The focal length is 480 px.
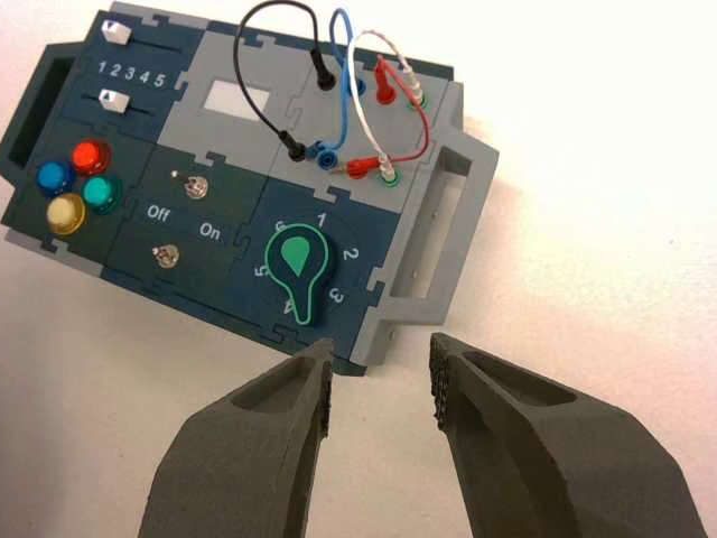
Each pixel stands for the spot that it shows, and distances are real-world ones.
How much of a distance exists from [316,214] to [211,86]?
0.452 feet

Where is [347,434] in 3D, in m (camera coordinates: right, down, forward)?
(-0.008, 0.130, 0.374)

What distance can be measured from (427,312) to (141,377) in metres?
0.272

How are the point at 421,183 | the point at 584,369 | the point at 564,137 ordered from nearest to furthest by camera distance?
the point at 421,183, the point at 584,369, the point at 564,137

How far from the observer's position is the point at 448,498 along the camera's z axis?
34.8 cm

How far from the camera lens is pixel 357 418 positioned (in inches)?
14.73

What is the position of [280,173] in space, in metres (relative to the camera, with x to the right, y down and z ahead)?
(-0.054, -0.067, 0.332)

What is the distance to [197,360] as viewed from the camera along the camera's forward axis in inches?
16.09

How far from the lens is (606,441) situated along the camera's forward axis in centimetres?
7.5

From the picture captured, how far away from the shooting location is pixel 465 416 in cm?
11.8

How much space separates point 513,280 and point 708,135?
0.604 ft

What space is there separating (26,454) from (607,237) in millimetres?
531

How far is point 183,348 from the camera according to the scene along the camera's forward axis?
0.413 meters

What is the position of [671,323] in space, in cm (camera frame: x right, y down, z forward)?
(22.5, 3.9, 34.1)

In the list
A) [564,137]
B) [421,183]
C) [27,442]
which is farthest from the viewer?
[27,442]

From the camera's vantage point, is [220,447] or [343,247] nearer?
[220,447]

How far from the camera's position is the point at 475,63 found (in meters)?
0.411

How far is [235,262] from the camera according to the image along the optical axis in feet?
1.069

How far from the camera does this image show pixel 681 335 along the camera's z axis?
0.338m

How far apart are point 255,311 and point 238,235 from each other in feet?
0.180

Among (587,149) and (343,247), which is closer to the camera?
(343,247)

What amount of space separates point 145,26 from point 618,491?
0.443 meters

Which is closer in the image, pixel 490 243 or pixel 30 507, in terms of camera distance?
pixel 490 243
